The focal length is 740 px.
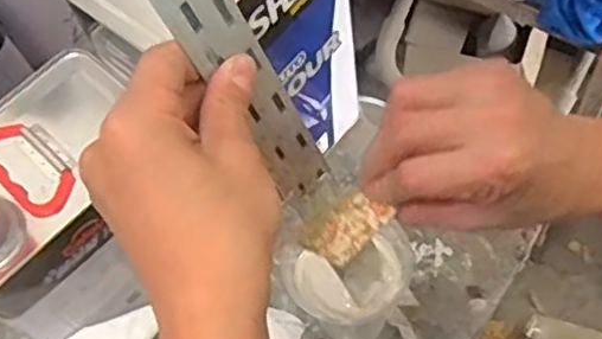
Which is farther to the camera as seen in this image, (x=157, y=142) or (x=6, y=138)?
(x=6, y=138)

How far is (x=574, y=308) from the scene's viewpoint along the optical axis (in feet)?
4.664

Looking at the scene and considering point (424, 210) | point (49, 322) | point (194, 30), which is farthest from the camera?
point (49, 322)

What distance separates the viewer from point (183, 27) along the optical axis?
318mm

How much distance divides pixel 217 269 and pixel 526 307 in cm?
127.5

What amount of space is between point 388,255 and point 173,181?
0.279 metres

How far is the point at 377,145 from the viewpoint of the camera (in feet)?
1.226

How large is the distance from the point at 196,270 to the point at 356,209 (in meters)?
0.133

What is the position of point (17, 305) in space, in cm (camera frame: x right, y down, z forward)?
(-18.4, 8.9, 48.8)

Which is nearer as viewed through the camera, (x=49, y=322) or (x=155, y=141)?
(x=155, y=141)

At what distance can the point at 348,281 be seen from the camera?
0.467 metres

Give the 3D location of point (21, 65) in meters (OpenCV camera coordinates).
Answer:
(-0.227, -0.083, 0.631)

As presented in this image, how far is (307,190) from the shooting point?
40.8cm

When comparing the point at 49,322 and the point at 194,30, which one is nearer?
the point at 194,30

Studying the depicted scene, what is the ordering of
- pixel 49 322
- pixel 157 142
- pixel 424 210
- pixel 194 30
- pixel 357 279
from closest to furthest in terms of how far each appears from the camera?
pixel 157 142
pixel 194 30
pixel 424 210
pixel 357 279
pixel 49 322

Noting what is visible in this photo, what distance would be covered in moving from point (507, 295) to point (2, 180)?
1.149 m

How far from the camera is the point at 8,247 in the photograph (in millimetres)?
476

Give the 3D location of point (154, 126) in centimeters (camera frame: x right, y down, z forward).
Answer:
(-5.5, -1.6, 28.6)

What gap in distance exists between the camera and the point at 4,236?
0.474m

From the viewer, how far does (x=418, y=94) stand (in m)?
0.360

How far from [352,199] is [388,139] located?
0.044 meters

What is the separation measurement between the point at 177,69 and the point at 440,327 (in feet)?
1.239

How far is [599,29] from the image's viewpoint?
2.643 feet
